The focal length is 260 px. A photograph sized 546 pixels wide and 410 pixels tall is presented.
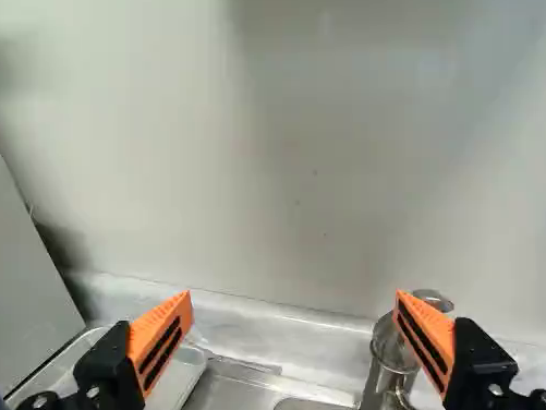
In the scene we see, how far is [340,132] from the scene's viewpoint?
0.275 meters

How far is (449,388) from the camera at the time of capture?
102mm

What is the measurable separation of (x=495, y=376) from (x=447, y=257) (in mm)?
224

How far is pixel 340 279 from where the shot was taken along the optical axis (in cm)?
33.4

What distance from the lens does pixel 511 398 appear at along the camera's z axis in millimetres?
85

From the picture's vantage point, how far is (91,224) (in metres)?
0.438

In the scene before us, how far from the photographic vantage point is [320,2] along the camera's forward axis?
0.245 metres

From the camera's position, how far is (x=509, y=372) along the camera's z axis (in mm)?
88

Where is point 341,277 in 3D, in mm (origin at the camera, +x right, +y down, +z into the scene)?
(91, 97, 333)

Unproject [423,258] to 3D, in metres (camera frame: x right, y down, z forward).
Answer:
(0.179, 0.064, 0.291)

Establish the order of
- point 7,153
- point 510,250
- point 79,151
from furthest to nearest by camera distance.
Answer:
point 7,153 > point 79,151 > point 510,250

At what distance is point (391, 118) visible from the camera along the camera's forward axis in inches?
10.07

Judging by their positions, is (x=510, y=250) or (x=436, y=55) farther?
(x=510, y=250)

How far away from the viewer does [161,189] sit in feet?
1.212

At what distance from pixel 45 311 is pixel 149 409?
0.690 feet

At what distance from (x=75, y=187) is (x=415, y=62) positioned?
469mm

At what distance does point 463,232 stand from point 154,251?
0.426 m

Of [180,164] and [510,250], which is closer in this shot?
[510,250]

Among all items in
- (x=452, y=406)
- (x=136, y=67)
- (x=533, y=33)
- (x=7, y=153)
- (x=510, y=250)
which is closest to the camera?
(x=452, y=406)

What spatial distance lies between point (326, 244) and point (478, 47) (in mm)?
235

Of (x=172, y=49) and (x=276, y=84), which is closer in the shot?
(x=276, y=84)

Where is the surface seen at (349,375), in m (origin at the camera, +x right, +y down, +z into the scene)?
(0.112, 0.252, 0.348)

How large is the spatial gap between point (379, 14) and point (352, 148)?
111mm
